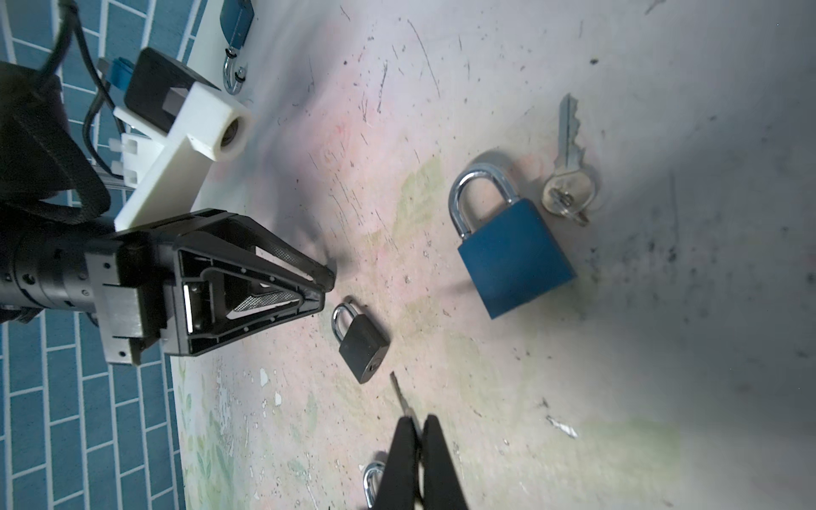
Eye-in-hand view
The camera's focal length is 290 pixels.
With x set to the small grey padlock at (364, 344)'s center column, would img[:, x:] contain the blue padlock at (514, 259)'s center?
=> yes
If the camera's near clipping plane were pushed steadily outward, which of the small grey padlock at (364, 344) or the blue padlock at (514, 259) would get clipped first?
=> the blue padlock
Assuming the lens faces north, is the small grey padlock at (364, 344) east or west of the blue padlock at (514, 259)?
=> west
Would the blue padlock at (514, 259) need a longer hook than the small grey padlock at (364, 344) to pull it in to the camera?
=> no
